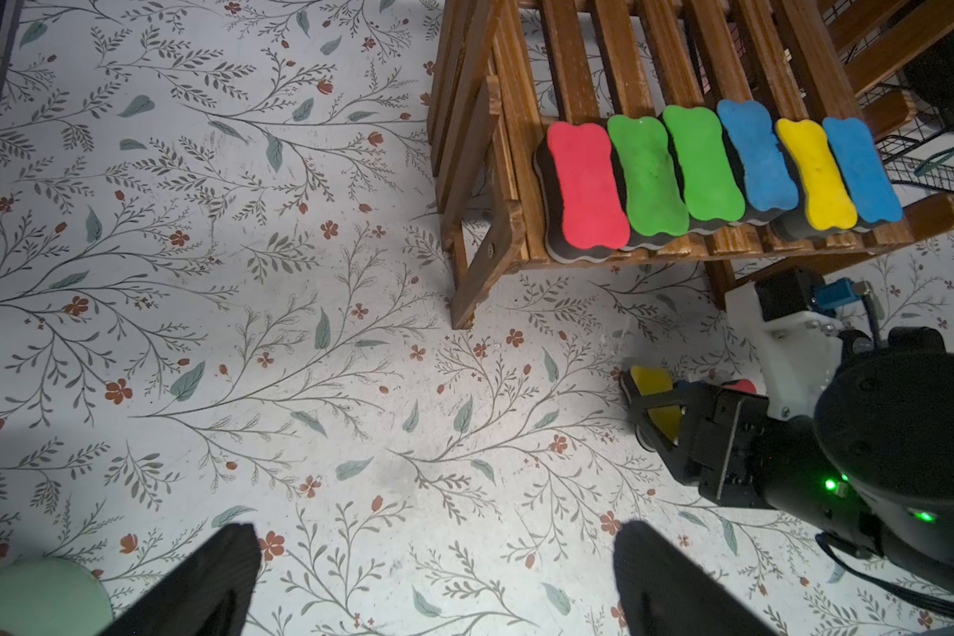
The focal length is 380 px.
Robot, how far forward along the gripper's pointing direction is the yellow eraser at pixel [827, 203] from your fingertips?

~6.5 inches

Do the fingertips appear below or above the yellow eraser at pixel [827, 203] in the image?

Below

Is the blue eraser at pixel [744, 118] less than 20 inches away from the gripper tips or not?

Yes

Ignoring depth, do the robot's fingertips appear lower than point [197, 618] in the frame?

No

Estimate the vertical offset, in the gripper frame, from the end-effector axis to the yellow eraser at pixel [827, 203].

Up by 1.9 inches

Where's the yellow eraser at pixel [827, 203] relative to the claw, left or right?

Right

